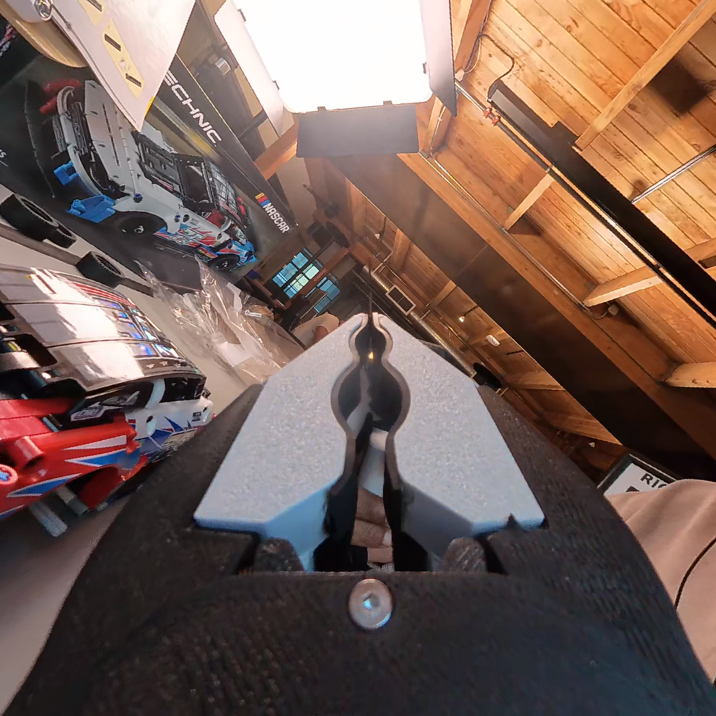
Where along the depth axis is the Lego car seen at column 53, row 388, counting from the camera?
14.6 centimetres
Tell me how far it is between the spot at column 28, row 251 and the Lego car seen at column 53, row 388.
30.6 centimetres
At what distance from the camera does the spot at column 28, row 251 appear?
35.7 centimetres
